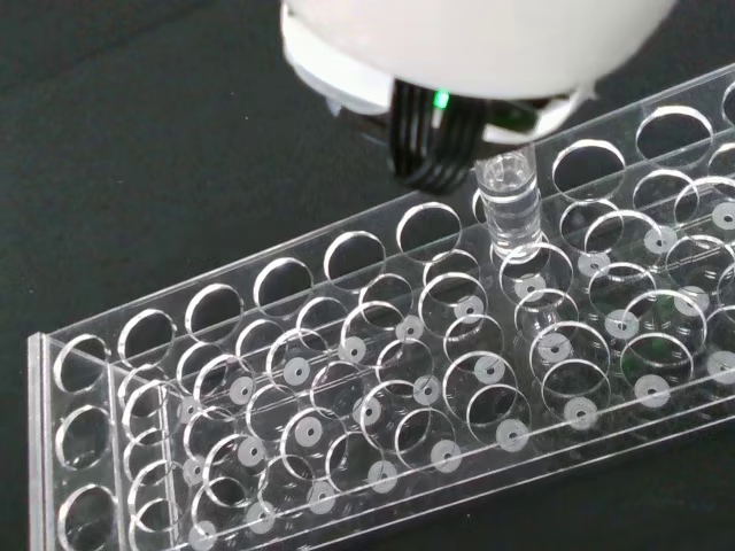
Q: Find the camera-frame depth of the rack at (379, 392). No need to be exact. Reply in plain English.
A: Approximately 10 inches.
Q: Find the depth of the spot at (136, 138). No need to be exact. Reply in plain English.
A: Approximately 14 inches.
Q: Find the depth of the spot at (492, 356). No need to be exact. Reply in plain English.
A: Approximately 10 inches.
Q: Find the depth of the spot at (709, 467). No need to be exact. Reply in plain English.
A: Approximately 9 inches.
